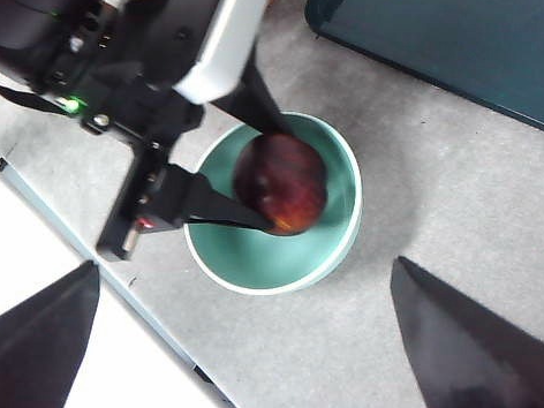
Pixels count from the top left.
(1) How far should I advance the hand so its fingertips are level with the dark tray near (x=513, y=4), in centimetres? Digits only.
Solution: 26.7
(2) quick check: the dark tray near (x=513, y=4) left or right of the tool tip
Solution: right
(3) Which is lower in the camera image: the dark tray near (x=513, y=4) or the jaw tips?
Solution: the jaw tips
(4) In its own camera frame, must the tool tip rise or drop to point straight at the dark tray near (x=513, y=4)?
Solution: up
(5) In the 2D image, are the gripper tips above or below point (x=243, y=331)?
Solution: above
